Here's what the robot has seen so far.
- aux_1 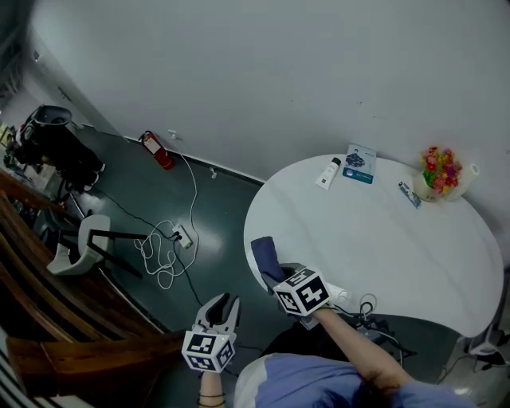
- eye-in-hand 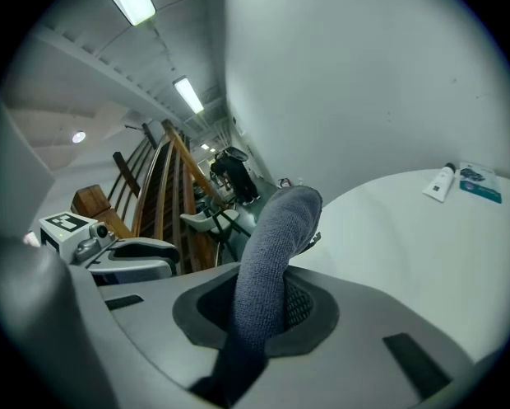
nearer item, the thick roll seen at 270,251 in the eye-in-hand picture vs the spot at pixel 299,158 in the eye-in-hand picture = The thick roll seen at 270,251 in the eye-in-hand picture
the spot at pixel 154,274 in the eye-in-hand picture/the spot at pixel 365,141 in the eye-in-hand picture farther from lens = The spot at pixel 365,141 in the eye-in-hand picture
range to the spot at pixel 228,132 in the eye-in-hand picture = 3.5 meters
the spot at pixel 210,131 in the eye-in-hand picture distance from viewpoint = 3.4 meters
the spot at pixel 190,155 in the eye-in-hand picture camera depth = 2.2 meters
